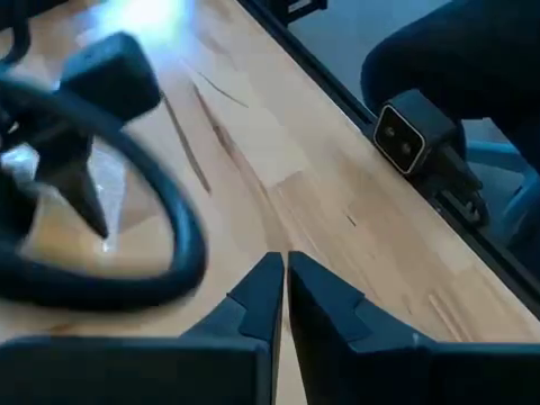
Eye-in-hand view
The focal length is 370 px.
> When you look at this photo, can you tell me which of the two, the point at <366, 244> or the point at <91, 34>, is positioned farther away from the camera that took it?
For the point at <366, 244> versus the point at <91, 34>, the deeper object is the point at <91, 34>.
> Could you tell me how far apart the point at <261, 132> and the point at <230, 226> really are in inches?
The 3D distance between the point at <261, 132> and the point at <230, 226> comes to 3.7 inches.
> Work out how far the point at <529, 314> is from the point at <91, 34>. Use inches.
The 3D distance between the point at <529, 314> and the point at <91, 34> comes to 19.6 inches.
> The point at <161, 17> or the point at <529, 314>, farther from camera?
From the camera's viewpoint, the farther of the point at <161, 17> and the point at <529, 314> is the point at <161, 17>.
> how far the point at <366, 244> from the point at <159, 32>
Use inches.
The estimated distance from the point at <159, 32> to the point at <366, 244> is 12.9 inches.
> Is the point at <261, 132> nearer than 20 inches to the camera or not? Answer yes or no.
Yes.
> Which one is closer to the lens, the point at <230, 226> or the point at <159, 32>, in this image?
In this photo, of the point at <230, 226> and the point at <159, 32>, the one closer to the camera is the point at <230, 226>.
